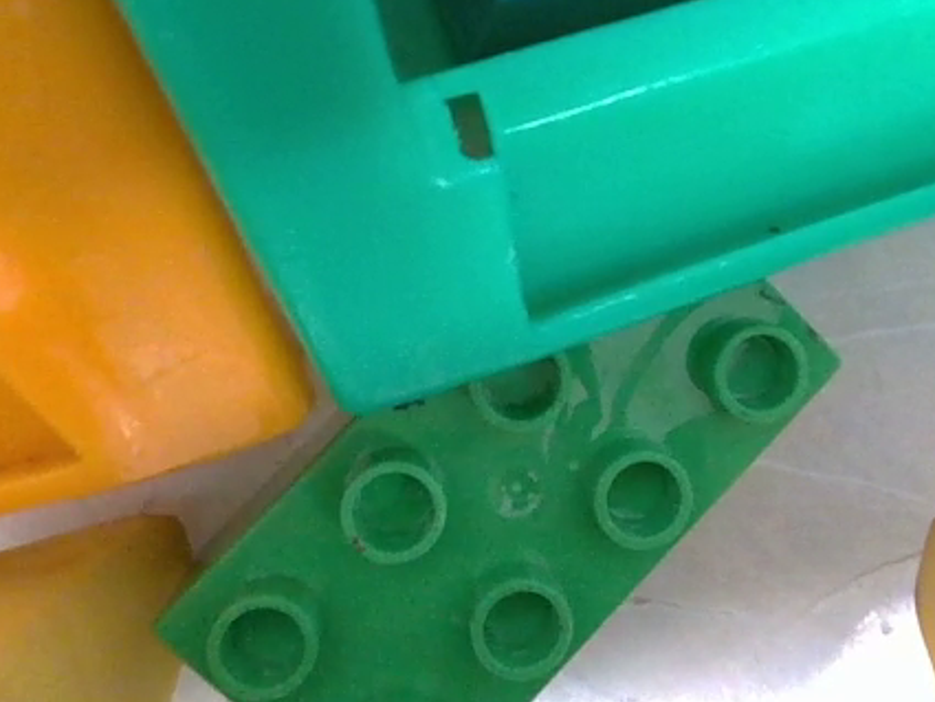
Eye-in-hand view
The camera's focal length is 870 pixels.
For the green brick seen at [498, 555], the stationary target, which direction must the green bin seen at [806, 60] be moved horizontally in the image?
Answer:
left
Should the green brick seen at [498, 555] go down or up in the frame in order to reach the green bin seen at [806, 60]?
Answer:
up
